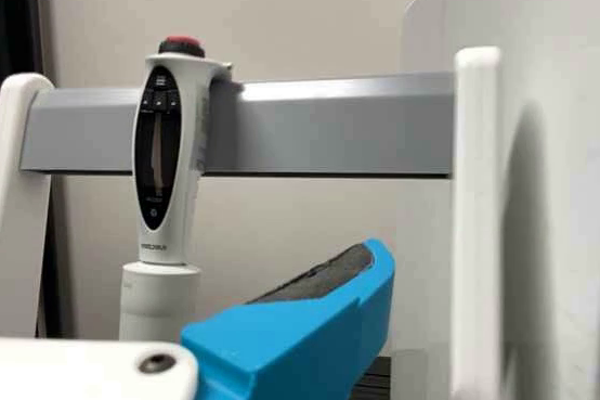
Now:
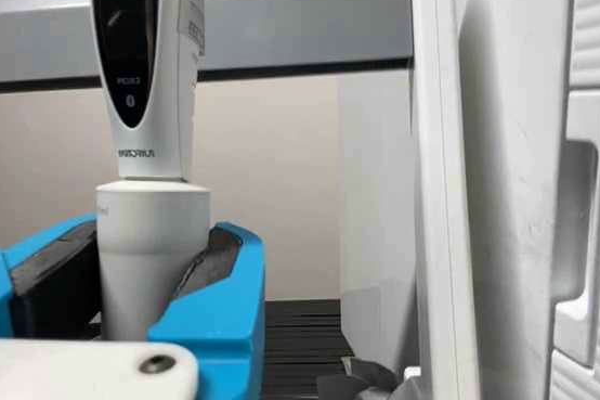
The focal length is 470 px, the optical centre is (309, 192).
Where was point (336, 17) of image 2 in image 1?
[377, 128]
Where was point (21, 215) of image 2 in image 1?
[103, 240]
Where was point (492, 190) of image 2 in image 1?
[537, 314]
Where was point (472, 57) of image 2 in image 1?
[523, 169]
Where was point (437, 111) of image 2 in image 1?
[474, 233]
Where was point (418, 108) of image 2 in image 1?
[455, 228]
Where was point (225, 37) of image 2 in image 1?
[270, 141]
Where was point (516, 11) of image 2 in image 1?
[567, 135]
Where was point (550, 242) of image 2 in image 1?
[593, 393]
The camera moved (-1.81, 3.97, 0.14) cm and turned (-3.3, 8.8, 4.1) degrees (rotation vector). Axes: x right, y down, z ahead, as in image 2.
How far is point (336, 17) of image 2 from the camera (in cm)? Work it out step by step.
Same point in image 1: (377, 128)
Lens distortion: small
Corrected for the turn = (377, 128) rotated by (3.3, -8.8, -4.1) degrees = (299, 99)
Parallax in y = 99 - 17 = 82 px
Pixels from centre = 99 - 192 = -93 px
Depth = (focal length × move down - pixels from centre × move ahead) / parallax = (470 × 3.97 - (-93) × 0.14) / 82 = (1865.9 - (-13.02)) / 82 = 1878.92 / 82 = 22.9 cm
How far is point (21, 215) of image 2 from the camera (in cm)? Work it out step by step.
Same point in image 1: (103, 240)
Lens distortion: small
Corrected for the turn = (103, 240) rotated by (3.3, -8.8, -4.1) degrees = (15, 234)
Parallax in y = 234 - 215 = 19 px
Pixels from centre = 234 - 192 = 42 px
Depth = (focal length × move down - pixels from centre × move ahead) / parallax = (470 × 3.97 - 42 × 0.14) / 19 = (1865.9 - 5.88) / 19 = 1860.02 / 19 = 97.9 cm
